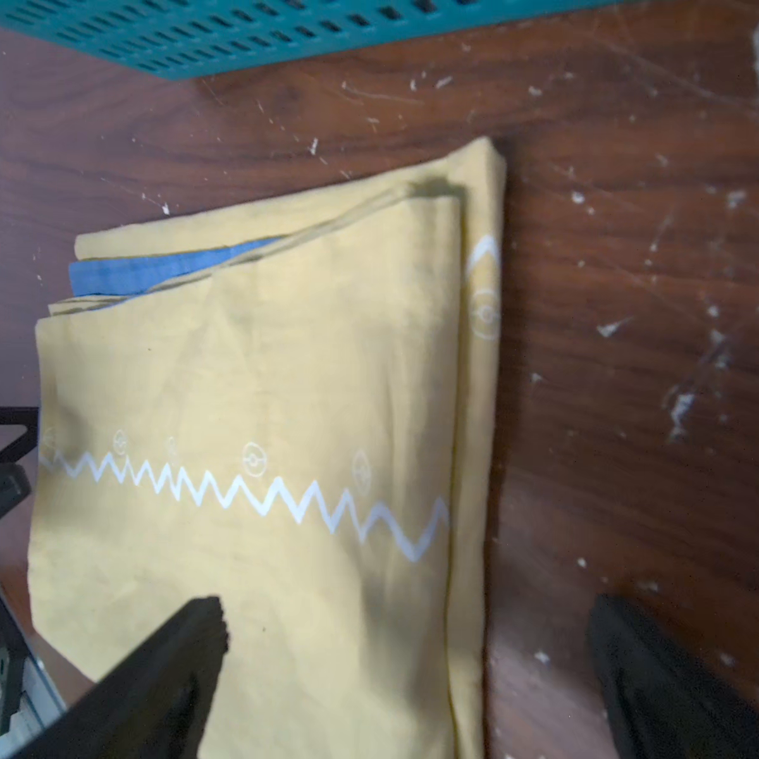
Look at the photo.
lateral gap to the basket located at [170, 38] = 3.1 inches left
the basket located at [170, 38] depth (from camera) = 6.3 inches
